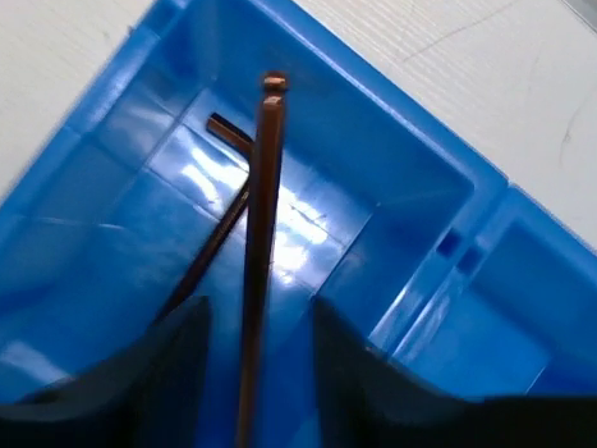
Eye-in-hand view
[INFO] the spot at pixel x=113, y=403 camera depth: 7.2 cm
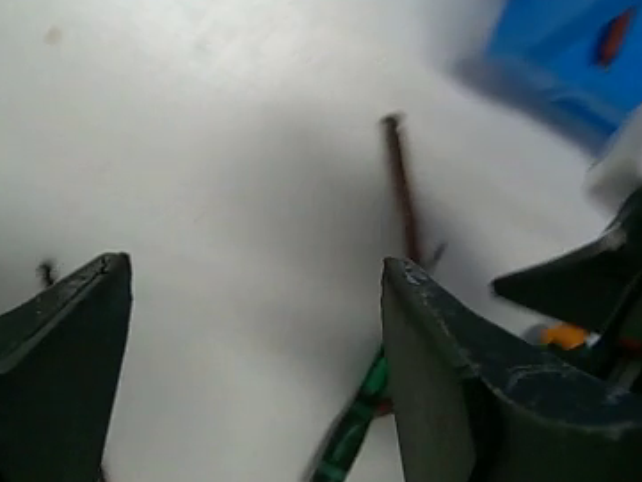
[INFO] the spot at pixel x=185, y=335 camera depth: 34.5 cm
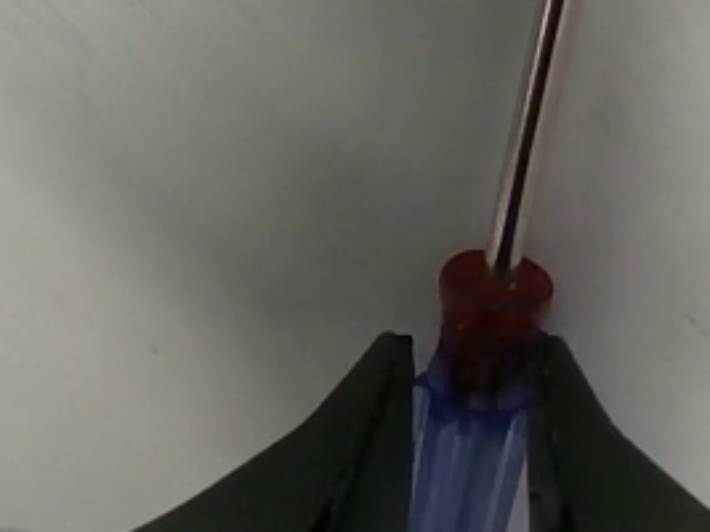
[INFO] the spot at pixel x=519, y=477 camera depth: 16.2 cm
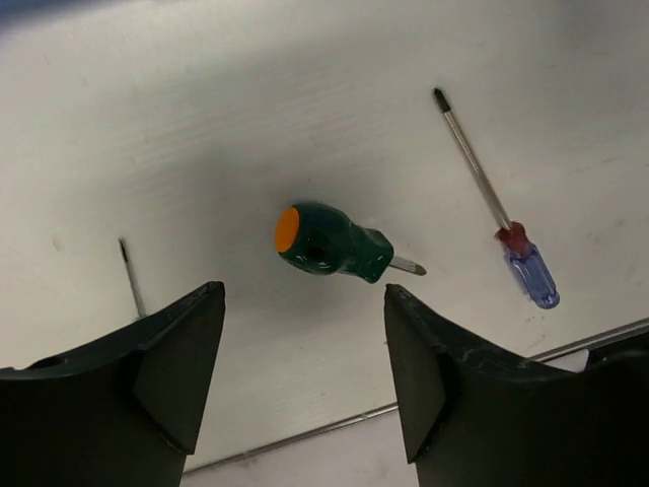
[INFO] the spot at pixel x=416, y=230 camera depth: 22.7 cm
